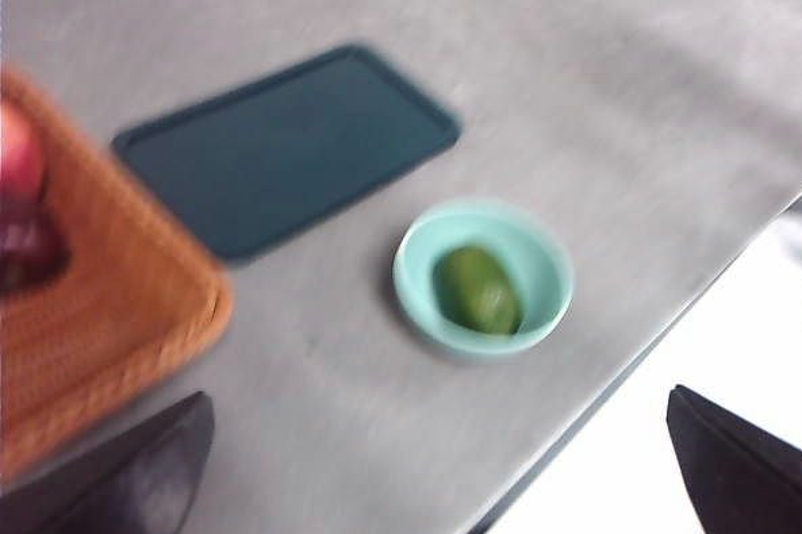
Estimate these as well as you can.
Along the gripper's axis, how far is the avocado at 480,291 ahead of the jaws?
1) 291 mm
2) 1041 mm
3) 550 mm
1) 291 mm

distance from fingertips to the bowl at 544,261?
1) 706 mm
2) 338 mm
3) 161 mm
2) 338 mm

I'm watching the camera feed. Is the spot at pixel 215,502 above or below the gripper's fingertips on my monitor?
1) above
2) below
2) below

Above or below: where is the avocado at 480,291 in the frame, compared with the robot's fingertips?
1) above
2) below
1) above

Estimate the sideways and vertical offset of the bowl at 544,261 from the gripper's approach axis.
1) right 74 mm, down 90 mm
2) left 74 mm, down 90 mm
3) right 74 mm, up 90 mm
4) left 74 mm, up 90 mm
1) right 74 mm, down 90 mm

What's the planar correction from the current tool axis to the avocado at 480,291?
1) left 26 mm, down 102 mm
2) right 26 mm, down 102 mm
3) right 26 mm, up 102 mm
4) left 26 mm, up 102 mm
2) right 26 mm, down 102 mm

